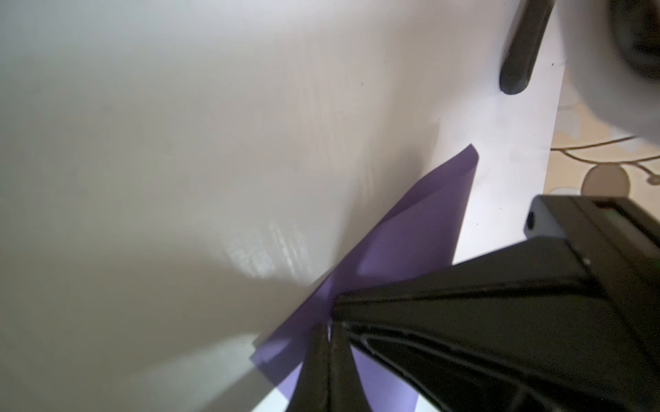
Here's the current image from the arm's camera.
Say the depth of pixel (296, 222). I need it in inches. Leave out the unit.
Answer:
3.1
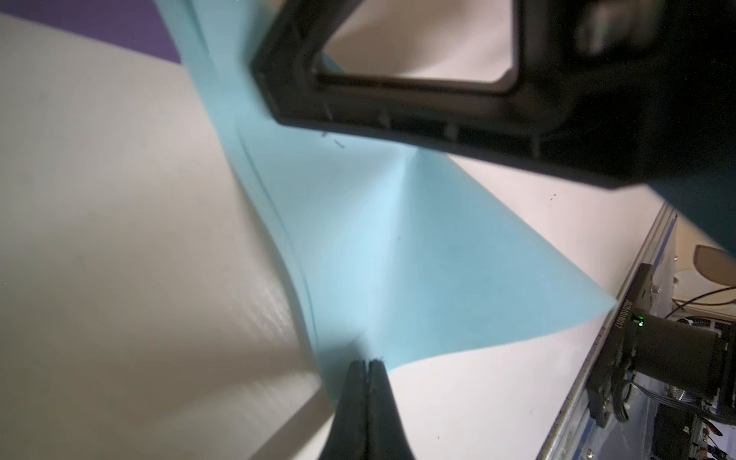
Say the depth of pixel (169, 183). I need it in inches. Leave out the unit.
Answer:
2.4
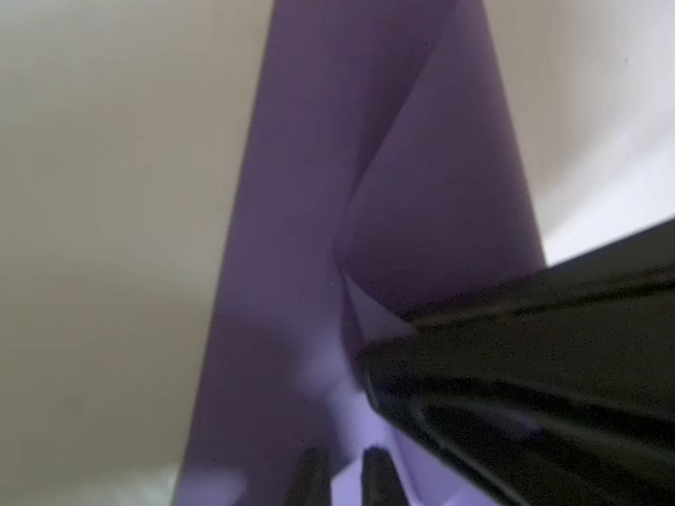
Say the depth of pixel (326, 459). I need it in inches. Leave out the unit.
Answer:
3.7
